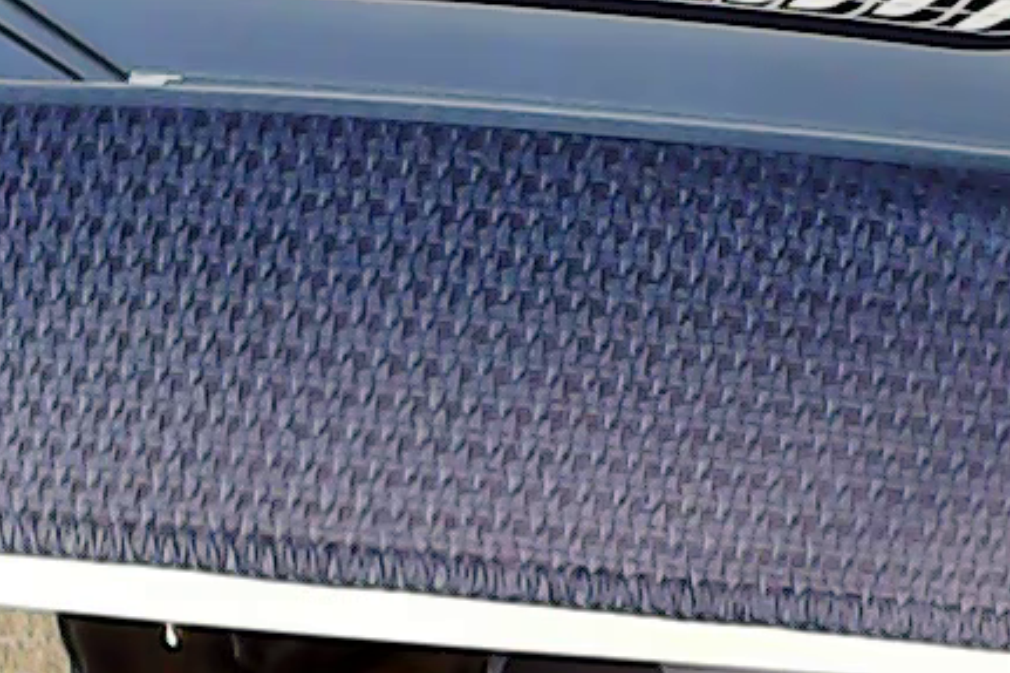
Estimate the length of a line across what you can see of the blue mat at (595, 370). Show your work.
Physical size ≈ 7.1 cm
Endpoints: (574, 604), (617, 144)
Size in the image = sqrt((617 - 574)^2 + (604 - 144)^2) = 462 px
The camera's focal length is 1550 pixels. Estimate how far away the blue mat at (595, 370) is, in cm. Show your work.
Depth = focal length * physical size / size in the image = 1550 * 7.1 / 462 = 23.8 cm
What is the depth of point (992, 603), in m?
0.239
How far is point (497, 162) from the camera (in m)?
0.230
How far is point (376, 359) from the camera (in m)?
0.233
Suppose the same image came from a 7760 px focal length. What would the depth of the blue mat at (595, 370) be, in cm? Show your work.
Depth = focal length * physical size / size in the image = 7760 * 7.1 / 462 = 119.3 cm
